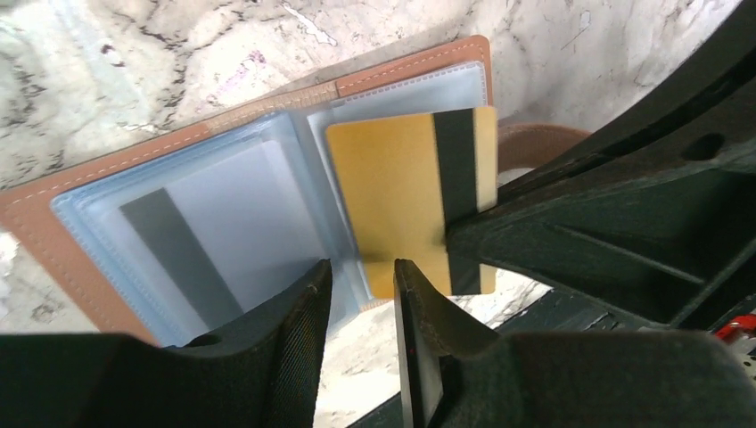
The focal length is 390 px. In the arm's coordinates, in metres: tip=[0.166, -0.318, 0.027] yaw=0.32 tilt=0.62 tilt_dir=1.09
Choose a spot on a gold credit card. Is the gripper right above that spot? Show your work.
Gold credit card: pixel (415, 160)
Going straight down, the gripper lands at: (354, 257)
Gap right in the image ≈ 0.016 m
Gap up in the image ≈ 0.043 m
Image right, in the arm's axes = (cos(yaw), sin(yaw)) = (cos(0.32), sin(0.32)) = (0.949, 0.315)
Image up, in the arm's axes = (-sin(yaw), cos(yaw)) = (-0.315, 0.949)
Move = gap right × image right + gap up × image up = 0.016 × (0.949, 0.315) + 0.043 × (-0.315, 0.949) = (0.002, 0.046) m
Goal = tip + move = (0.166, -0.318) + (0.002, 0.046) = (0.168, -0.272) m
Distance to move = √(0.002² + 0.046²) = 0.046 m
Lined up (within 0.02 m)? 0.046 ≥ 0.02, so no
